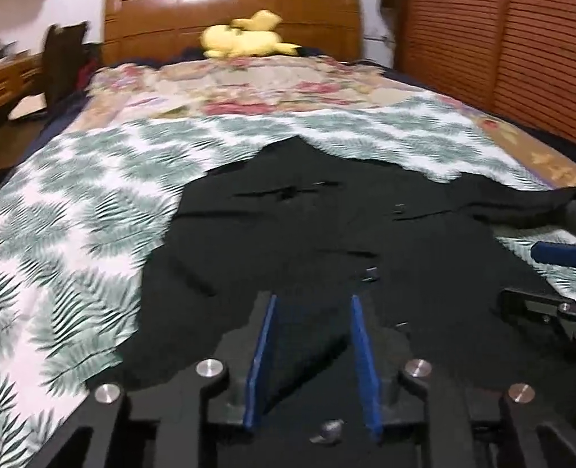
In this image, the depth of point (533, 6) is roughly 70.7 cm.
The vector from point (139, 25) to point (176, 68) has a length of 45.5 cm.
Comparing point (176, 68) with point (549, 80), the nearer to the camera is point (549, 80).
